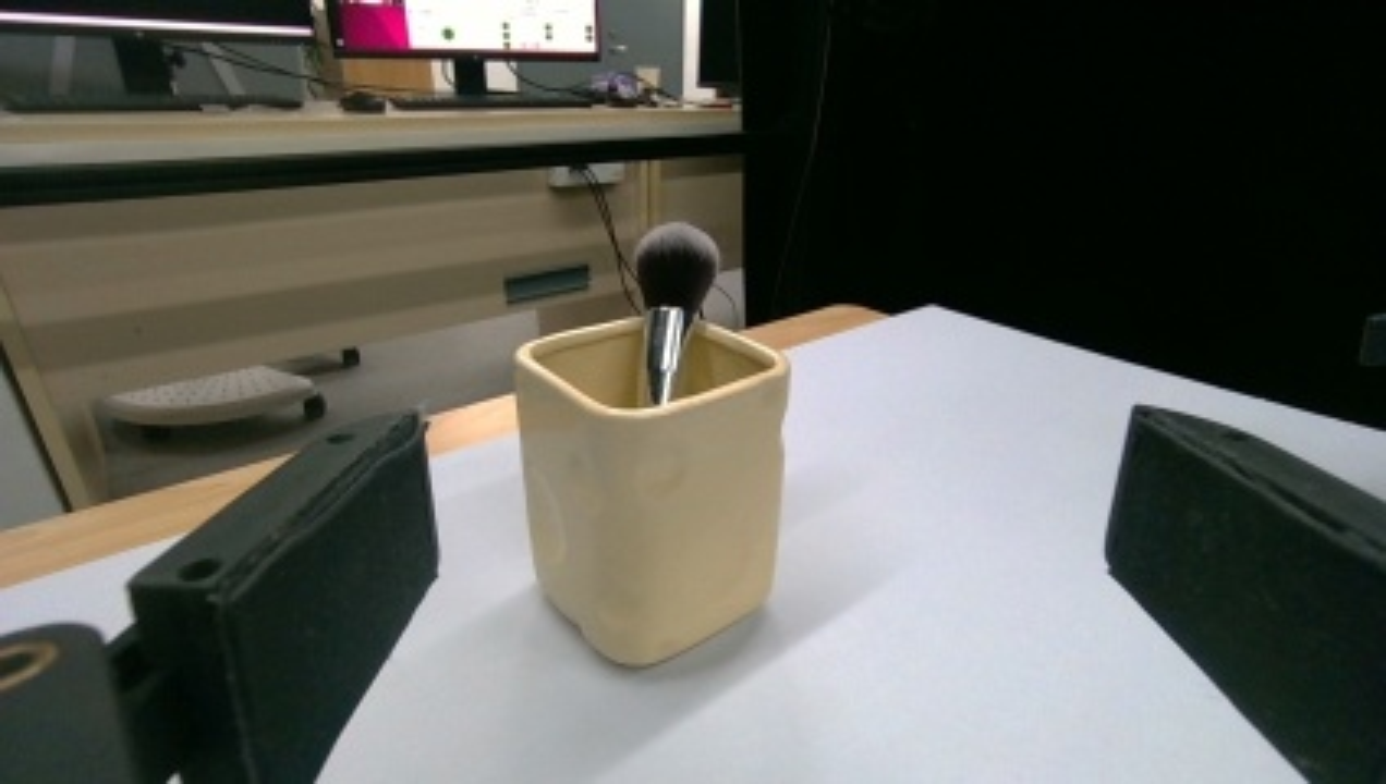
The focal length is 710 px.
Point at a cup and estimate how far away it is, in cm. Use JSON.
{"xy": [652, 481], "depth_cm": 22.4}
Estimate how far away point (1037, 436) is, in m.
0.448
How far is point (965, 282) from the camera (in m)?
1.403
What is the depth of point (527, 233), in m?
1.518
